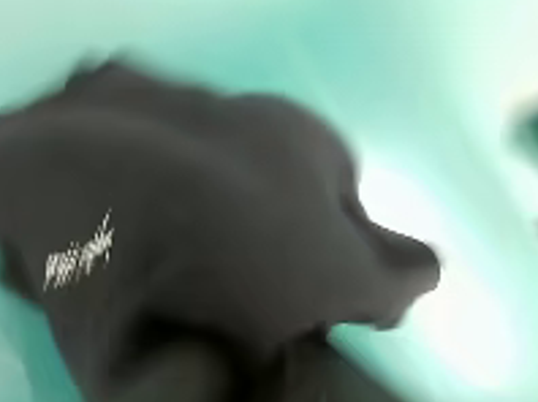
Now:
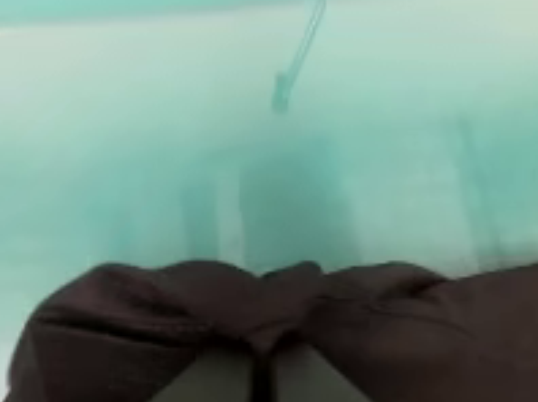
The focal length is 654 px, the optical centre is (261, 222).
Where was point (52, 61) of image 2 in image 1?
out of view
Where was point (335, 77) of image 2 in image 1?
out of view
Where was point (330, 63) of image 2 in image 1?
out of view
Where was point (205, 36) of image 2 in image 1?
out of view
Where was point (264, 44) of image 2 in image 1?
out of view
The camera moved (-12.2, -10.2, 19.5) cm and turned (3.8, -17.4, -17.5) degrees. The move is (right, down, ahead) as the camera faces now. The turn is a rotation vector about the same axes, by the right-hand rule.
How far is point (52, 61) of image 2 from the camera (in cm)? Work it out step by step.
Same point in image 1: out of view, so can't triangulate
Depth by eye ≈ 32.4 cm
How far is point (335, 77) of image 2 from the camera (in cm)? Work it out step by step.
Same point in image 1: out of view, so can't triangulate
Depth by eye ≈ 34.1 cm
